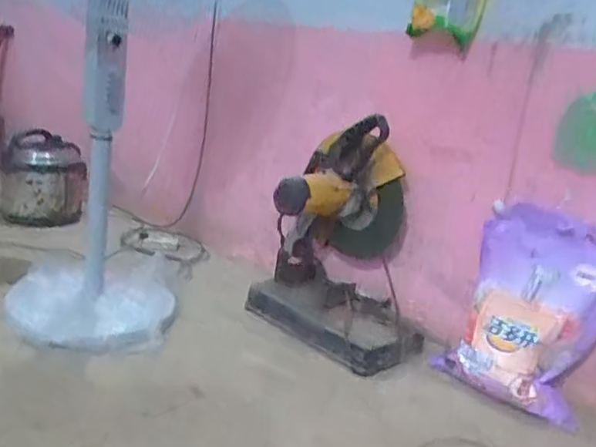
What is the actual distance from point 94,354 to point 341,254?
0.70 metres

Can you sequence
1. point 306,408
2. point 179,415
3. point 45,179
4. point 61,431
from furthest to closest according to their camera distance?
point 45,179
point 306,408
point 179,415
point 61,431

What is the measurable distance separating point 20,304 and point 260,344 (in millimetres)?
571

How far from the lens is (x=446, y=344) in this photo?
156.8cm

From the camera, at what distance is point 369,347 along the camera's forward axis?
4.929ft

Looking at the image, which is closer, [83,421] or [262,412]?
[83,421]

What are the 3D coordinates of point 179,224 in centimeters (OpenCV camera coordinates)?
(-45.1, 0.4, 234.3)

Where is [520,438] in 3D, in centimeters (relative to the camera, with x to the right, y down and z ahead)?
(46.0, 44.6, 127.8)

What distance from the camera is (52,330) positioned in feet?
4.53

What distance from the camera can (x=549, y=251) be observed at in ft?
4.60

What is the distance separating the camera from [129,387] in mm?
1293

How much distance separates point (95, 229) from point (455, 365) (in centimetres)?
93.2

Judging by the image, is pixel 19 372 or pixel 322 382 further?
pixel 322 382

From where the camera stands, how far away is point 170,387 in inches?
51.06

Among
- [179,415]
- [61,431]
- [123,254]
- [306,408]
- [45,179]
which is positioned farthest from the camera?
[45,179]

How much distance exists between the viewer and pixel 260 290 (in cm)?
158.1

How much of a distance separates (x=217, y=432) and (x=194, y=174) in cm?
115.8

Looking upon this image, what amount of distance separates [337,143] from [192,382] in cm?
62.0

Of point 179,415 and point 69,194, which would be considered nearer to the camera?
point 179,415

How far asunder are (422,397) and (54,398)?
0.79m

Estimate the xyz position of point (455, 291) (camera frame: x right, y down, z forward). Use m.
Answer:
(0.393, 0.171, 1.543)

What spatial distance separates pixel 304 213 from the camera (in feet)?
5.25

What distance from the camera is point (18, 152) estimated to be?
6.363 feet
